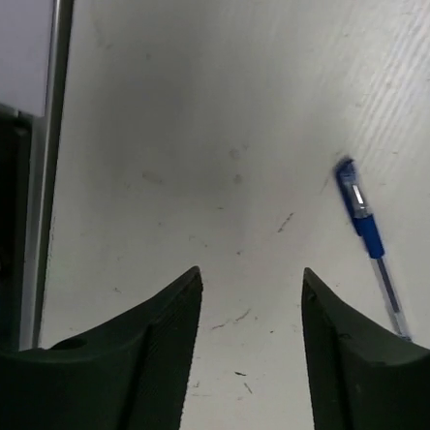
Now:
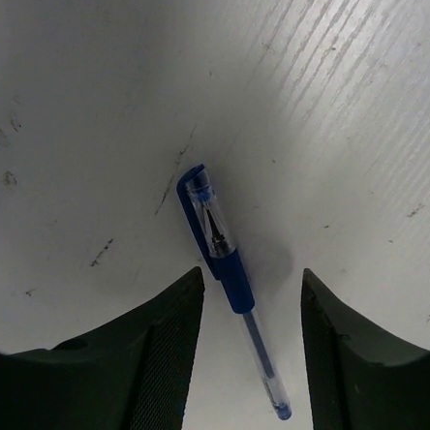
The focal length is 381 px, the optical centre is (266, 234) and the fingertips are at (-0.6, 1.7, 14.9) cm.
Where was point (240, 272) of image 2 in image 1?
[375, 229]
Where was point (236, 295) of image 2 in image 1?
[373, 245]
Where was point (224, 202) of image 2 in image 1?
[364, 182]
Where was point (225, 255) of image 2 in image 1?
[366, 216]
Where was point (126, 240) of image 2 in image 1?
[301, 213]
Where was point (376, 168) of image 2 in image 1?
out of view
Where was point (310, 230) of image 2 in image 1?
[420, 197]
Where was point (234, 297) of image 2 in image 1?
[372, 247]
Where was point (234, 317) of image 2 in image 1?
[371, 261]
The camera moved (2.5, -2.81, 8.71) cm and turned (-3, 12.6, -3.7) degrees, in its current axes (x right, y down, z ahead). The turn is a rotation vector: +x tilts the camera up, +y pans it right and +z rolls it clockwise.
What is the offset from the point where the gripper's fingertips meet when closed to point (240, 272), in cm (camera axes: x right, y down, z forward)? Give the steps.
Match in image 1: (375, 229)
Lens distortion: small
Corrected for the turn = (375, 229) rotated by (3, -12.6, 3.7) degrees = (289, 214)
Shift in y = 214 − 272 = -58 px
Pixels from centre = 214 − 234 = -20 px
Depth = (focal length × move down − pixels from centre × move ahead) ÷ shift = (381 × (-2.81) − (-20) × 8.71) ÷ (-58) = (-1070.61 − (-174.2)) ÷ (-58) = -896.41 ÷ (-58) = 15.5 cm
Right of the camera = (x − centre x) × depth ÷ focal length = (240 − 266) × 15.5 ÷ 381 = -1.1 cm
Down from the camera = (y − centre y) × depth ÷ focal length = (272 − 234) × 15.5 ÷ 381 = 1.5 cm
From the fingertips = (right, down, depth) − fingertips = (-1.1, 1.5, 15.5) − (-0.6, 1.7, 14.9) = (-0.5, -0.2, 0.6) cm
Between the fingers? yes
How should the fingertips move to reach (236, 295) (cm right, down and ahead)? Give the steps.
Match in image 1: (373, 245)
Lens distortion: small
Corrected for the turn = (373, 245) rotated by (3, -12.6, 3.7) degrees = (286, 229)
Shift in y = 229 − 295 = -66 px
Pixels from centre = 229 − 234 = -5 px
Depth = (focal length × move down − pixels from centre × move ahead) ÷ shift = (381 × (-2.81) − (-5) × 8.71) ÷ (-66) = (-1070.61 − (-43.55)) ÷ (-66) = -1027.06 ÷ (-66) = 15.6 cm
Right of the camera = (x − centre x) × depth ÷ focal length = (236 − 266) × 15.6 ÷ 381 = -1.2 cm
Down from the camera = (y − centre y) × depth ÷ focal length = (295 − 234) × 15.6 ÷ 381 = 2.5 cm
From the fingertips = (right, down, depth) − fingertips = (-1.2, 2.5, 15.6) − (-0.6, 1.7, 14.9) = (-0.6, 0.8, 0.7) cm
Between the fingers? maybe
